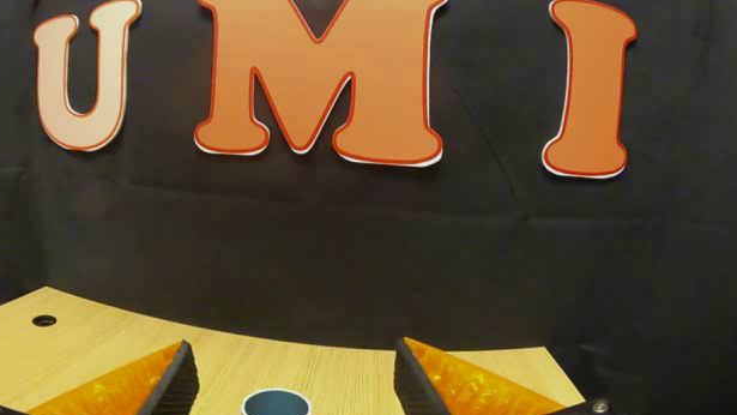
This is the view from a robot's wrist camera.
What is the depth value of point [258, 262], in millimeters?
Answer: 542 millimeters
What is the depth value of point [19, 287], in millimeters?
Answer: 553 millimeters
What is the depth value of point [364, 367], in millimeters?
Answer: 540 millimeters
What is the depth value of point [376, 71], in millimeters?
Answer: 452 millimeters
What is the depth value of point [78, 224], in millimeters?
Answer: 550 millimeters
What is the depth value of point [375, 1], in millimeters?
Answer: 426 millimeters
